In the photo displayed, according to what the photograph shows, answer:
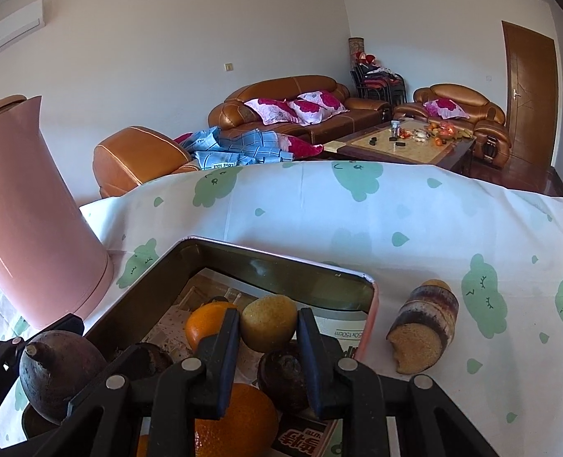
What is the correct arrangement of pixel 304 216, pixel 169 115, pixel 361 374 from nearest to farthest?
1. pixel 361 374
2. pixel 304 216
3. pixel 169 115

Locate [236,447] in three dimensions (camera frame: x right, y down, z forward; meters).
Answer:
(-0.017, 0.092, 0.076)

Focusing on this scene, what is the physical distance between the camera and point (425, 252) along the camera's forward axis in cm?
18.0

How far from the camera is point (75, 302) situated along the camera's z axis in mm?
180

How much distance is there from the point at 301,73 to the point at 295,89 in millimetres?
559

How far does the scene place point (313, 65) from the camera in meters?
3.034

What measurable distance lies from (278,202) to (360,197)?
7.0 cm

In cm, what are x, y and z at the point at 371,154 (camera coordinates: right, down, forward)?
(49.7, -41.3, 130.5)

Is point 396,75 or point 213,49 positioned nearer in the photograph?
point 213,49

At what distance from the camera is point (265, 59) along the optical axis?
8.345 ft

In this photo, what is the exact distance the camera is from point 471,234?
0.553 ft

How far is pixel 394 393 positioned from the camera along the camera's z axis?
64 millimetres

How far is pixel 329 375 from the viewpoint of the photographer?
7.2 cm

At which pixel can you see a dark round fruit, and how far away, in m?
(284, 372), 0.115 m

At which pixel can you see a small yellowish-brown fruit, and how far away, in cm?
(270, 321), 10.5 cm

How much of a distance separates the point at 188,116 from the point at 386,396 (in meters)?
2.638

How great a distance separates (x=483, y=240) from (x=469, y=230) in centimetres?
1.7

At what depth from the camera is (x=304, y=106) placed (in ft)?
7.702

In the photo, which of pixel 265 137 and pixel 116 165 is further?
pixel 265 137
